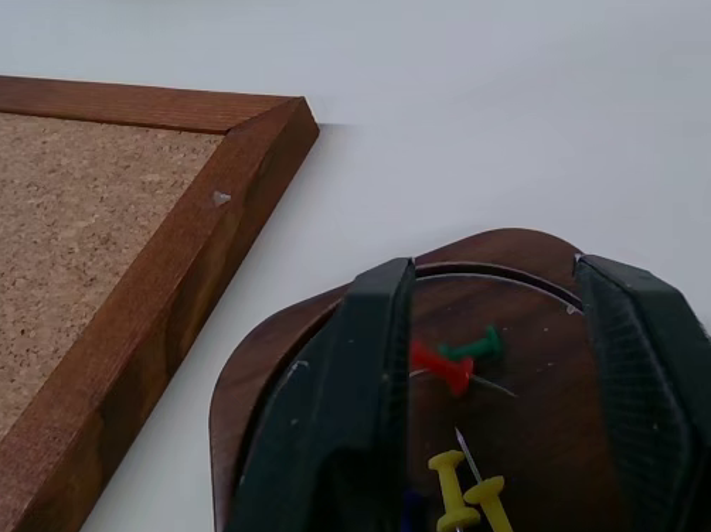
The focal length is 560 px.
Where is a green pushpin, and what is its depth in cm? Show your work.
Position in the image: (489, 345)
Endpoints: (449, 359), (499, 338)
Size in the image = sqrt((499 - 449)**2 + (359 - 338)**2) = 54 px
Physical size ~ 1.2 cm
Depth = focal length * physical size / size in the image = 560 * 1.2 / 54 = 12.4 cm
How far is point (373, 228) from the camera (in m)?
0.16
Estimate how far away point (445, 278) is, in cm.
13.6
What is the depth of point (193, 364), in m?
0.14
